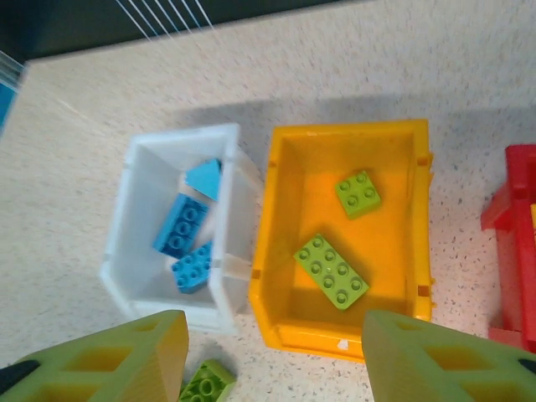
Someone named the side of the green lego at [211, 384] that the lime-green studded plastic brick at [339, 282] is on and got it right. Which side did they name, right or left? right
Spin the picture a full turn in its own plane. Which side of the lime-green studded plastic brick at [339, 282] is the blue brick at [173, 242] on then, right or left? left
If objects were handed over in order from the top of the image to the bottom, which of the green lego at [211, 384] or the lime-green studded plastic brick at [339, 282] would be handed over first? the lime-green studded plastic brick
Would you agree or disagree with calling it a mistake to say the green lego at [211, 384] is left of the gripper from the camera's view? disagree
